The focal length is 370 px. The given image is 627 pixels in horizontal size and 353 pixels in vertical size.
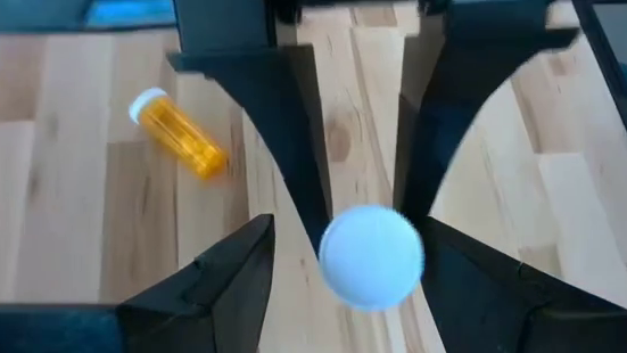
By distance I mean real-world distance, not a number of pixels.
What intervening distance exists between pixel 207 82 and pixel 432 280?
8.56 inches

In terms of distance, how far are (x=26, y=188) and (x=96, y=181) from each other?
39 mm

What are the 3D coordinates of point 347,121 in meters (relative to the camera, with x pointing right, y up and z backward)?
(0.025, 0.040, -0.265)

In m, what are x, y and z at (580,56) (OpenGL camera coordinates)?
(0.236, 0.106, -0.317)

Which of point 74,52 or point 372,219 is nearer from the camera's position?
point 372,219

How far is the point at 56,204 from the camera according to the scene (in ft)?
0.72

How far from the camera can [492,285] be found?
6.9cm

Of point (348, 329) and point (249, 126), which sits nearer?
point (348, 329)

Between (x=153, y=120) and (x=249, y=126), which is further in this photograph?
(x=249, y=126)

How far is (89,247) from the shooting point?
0.707ft

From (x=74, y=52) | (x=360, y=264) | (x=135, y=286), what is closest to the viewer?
(x=360, y=264)

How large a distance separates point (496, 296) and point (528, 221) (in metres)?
0.23

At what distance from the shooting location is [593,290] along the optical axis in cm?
25.2

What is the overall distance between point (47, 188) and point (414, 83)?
0.23 m

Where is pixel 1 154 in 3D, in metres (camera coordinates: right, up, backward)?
(-0.190, 0.014, -0.225)

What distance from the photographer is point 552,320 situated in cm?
5.5

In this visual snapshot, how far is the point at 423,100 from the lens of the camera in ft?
0.32

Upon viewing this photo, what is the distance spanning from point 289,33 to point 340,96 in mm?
176

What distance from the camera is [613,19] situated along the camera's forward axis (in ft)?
1.10

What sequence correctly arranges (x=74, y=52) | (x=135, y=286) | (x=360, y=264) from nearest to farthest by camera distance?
(x=360, y=264) → (x=135, y=286) → (x=74, y=52)

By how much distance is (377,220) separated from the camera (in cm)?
8.7

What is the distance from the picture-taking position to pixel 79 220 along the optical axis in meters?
0.22

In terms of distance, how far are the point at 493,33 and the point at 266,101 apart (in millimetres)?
57
